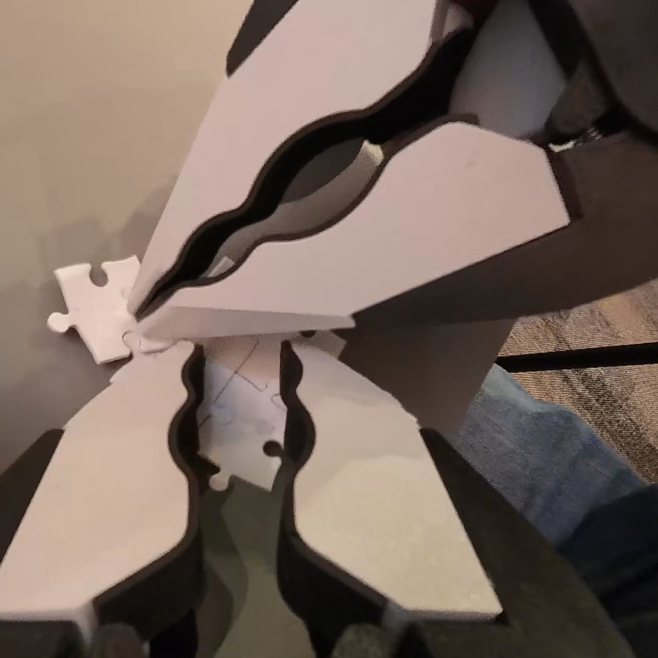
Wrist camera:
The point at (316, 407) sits 99 mm from the camera.
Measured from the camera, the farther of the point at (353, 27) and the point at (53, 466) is the point at (353, 27).
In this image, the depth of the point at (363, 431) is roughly 93 mm.
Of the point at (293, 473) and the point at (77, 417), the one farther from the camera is the point at (293, 473).
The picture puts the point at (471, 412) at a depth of 280 mm.
